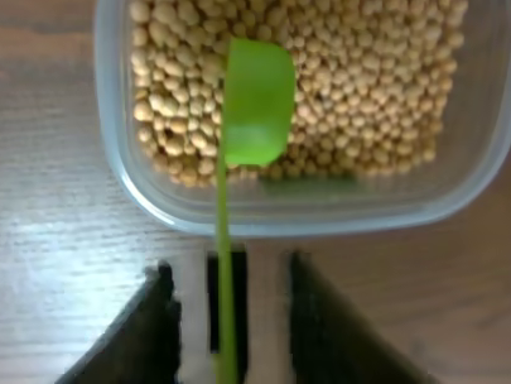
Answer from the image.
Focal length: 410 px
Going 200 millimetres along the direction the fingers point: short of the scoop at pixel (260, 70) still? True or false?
False.

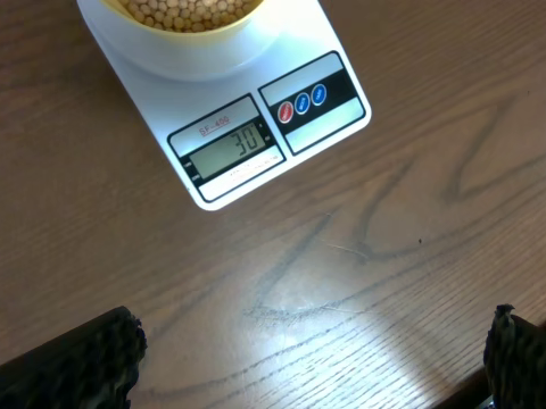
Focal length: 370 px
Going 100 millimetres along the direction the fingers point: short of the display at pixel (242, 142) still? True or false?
True.

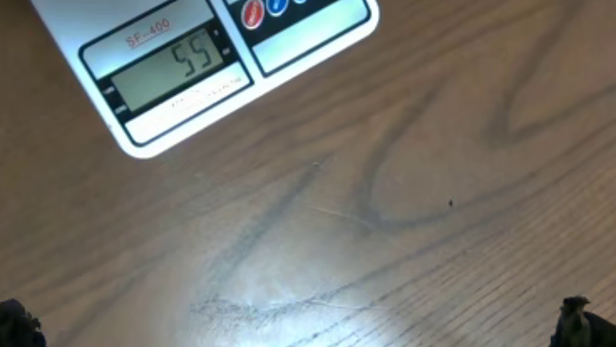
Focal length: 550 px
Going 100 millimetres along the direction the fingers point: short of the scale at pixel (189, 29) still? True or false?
True.

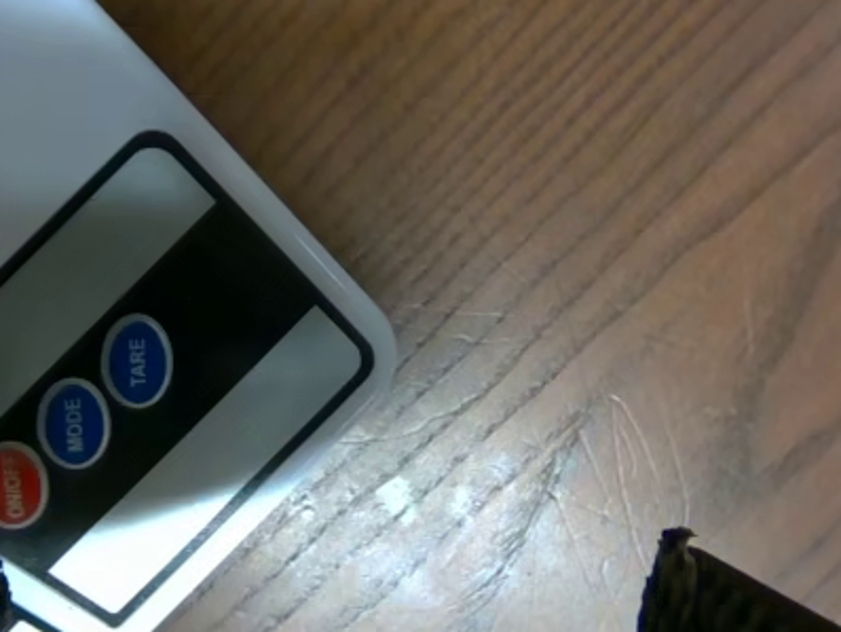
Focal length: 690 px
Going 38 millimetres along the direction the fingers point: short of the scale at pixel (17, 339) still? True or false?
False.

